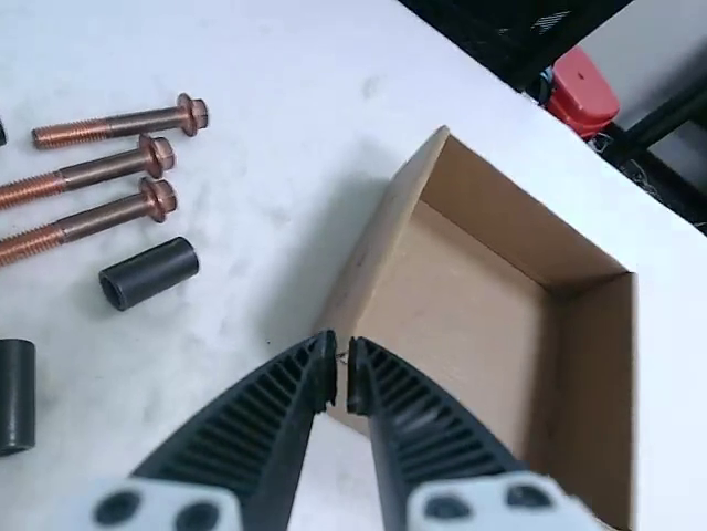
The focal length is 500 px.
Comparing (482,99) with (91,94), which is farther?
(482,99)

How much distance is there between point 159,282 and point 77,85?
0.407 ft

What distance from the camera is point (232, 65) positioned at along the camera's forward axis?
0.321m

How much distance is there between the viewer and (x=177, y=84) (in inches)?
11.60

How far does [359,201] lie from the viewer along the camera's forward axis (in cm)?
33.2

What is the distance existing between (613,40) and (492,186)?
1937 millimetres

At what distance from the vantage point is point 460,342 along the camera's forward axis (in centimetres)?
33.6

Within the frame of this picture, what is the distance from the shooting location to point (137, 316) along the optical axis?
23.0 cm

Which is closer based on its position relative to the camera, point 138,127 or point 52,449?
point 52,449

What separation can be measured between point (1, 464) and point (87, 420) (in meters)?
0.032

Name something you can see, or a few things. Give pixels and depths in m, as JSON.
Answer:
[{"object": "sleeve", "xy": [150, 272], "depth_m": 0.222}]

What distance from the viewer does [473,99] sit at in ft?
1.466

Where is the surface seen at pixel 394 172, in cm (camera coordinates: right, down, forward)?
(2.3, -6.9, 36.3)

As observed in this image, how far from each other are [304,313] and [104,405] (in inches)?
4.16

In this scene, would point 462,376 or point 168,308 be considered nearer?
point 168,308

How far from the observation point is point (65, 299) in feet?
0.715

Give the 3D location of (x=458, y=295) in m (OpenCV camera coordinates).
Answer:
(0.068, 0.021, 0.353)

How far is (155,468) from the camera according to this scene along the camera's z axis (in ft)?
0.283
